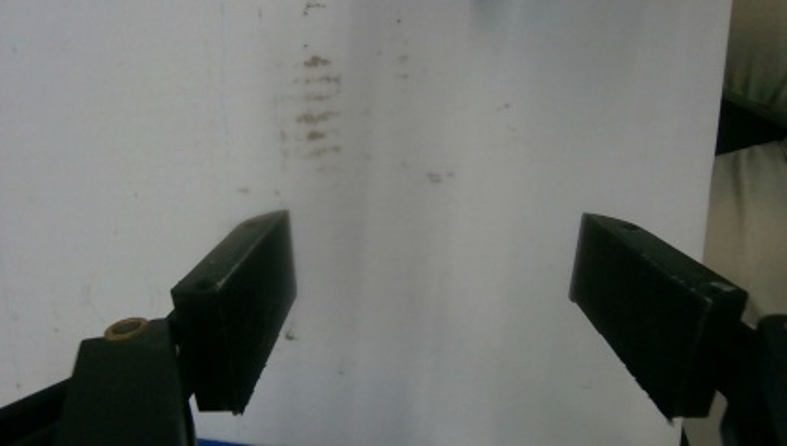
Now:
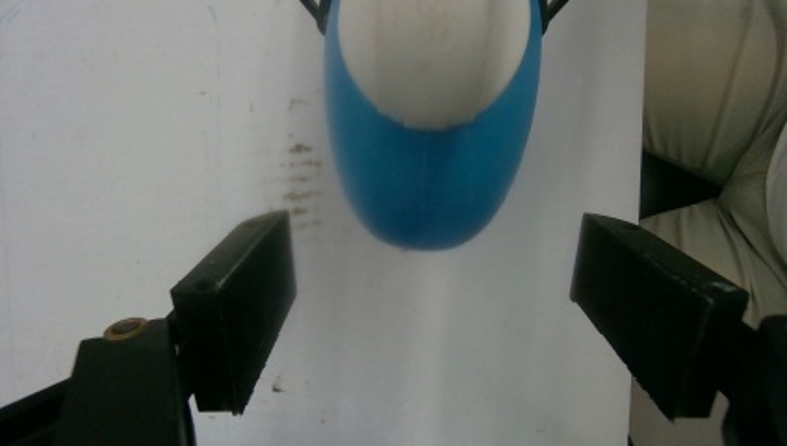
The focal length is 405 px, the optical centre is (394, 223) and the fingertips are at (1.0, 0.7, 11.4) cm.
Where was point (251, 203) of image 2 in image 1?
[260, 129]
